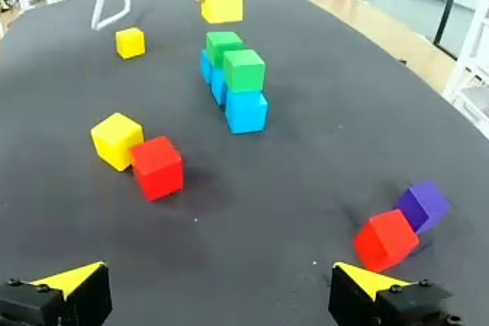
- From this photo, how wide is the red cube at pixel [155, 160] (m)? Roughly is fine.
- 0.03 meters.
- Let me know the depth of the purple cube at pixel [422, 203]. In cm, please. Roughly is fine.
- 19 centimeters.
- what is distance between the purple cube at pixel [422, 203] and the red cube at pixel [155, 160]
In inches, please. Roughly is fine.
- 8 inches.
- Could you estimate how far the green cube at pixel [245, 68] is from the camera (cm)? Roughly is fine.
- 25 centimeters.
